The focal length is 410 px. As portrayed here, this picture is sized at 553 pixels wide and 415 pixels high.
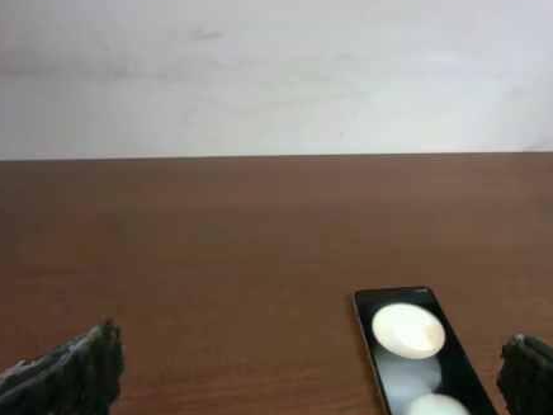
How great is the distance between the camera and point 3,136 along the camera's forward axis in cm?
59.7

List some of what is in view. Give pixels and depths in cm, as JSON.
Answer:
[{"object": "black rectangular smartphone", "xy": [414, 368], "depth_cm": 28.5}, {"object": "white wall", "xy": [293, 56], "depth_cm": 55.6}]

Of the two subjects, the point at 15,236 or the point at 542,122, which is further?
the point at 542,122

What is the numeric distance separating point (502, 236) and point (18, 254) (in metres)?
0.50

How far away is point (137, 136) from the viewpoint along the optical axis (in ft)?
1.98

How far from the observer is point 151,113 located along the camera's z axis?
0.59 metres

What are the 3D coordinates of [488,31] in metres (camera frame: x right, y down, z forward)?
(0.297, -0.247, 0.545)

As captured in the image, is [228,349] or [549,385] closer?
[549,385]

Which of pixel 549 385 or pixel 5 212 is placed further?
pixel 5 212

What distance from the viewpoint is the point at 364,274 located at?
381 millimetres

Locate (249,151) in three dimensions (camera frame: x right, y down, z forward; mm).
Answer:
(-39, -83, 621)

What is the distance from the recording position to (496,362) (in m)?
0.29

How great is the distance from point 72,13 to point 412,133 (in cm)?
48.0

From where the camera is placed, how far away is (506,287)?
359 millimetres

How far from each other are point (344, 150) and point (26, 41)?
0.44m

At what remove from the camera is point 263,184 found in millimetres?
542

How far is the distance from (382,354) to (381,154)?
39.3 centimetres

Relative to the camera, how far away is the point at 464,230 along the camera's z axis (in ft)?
1.45
